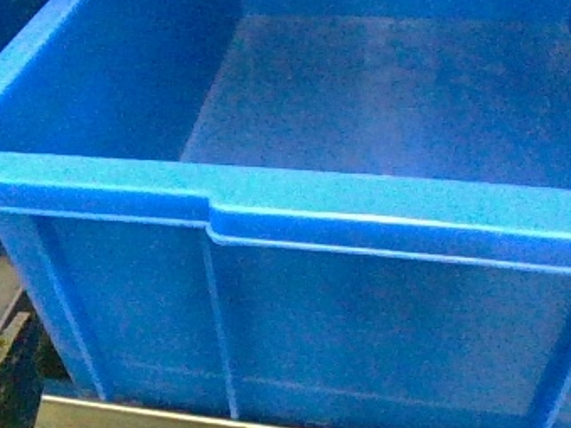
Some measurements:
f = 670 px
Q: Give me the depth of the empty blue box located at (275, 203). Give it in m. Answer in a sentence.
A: The estimated depth of the empty blue box located at (275, 203) from the camera is 0.200 m.
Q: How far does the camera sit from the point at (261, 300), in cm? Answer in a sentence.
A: The point at (261, 300) lies at roughly 25.5 cm from the camera.
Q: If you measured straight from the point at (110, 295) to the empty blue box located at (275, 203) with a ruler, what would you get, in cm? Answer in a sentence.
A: As the crow flies, the point at (110, 295) to the empty blue box located at (275, 203) is 10.7 cm.
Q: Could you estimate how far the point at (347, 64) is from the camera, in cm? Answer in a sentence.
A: From the viewpoint of this photo, the point at (347, 64) is 60.7 cm away.
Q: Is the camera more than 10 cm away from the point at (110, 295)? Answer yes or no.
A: Yes.
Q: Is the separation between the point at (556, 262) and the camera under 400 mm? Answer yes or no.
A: Yes.
